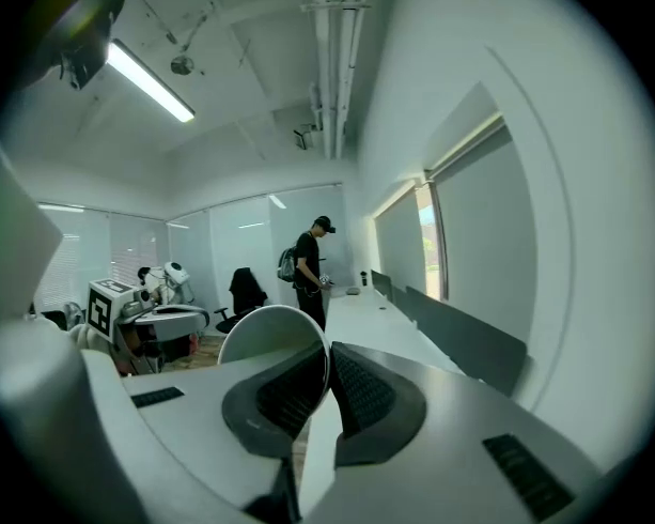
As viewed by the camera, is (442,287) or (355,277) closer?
(442,287)

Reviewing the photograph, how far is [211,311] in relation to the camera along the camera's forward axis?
7.834 ft

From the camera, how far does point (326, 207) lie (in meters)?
2.344

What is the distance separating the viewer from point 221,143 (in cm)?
220.1

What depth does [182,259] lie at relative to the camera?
2350 millimetres

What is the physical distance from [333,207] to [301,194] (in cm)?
53.0

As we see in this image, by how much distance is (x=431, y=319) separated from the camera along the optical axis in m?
0.789

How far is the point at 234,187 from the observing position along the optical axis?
2.304 metres

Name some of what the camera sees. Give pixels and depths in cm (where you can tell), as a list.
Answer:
- long white desk (380,307): 144.9 cm
- backpack (287,265)

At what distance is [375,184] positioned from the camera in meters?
1.634

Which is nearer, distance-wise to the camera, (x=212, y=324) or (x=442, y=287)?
(x=442, y=287)

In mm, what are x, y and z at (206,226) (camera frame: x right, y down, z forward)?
(-2008, -603, 2329)

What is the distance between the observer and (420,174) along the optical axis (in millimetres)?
936

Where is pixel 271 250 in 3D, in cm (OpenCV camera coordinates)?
(-83.6, -17.0, 237.6)

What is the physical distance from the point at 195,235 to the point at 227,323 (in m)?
1.621

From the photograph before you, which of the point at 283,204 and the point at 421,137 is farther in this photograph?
the point at 283,204

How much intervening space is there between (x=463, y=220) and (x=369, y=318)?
96.8 cm

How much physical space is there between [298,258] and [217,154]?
8.141ft
